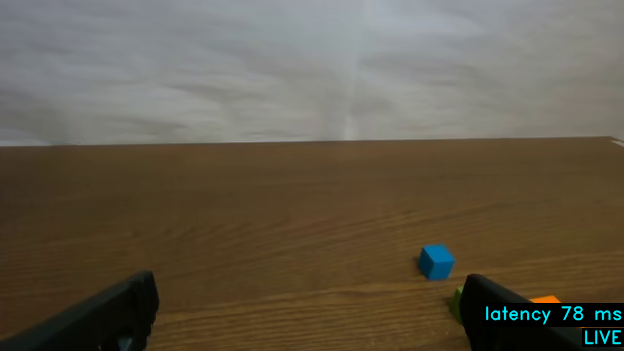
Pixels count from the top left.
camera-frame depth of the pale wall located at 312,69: 60.2cm
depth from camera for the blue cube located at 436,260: 33.9cm
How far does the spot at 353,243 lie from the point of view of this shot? 39.3cm
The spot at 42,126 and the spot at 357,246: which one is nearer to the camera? The spot at 357,246
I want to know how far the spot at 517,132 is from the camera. 79.0cm
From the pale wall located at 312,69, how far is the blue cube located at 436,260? 41.4cm
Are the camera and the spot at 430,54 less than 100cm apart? Yes
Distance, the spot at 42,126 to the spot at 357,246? 57.0cm
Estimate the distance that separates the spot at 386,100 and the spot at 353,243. 38.2cm
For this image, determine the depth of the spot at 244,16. 53.2cm
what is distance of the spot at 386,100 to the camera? 66.5cm
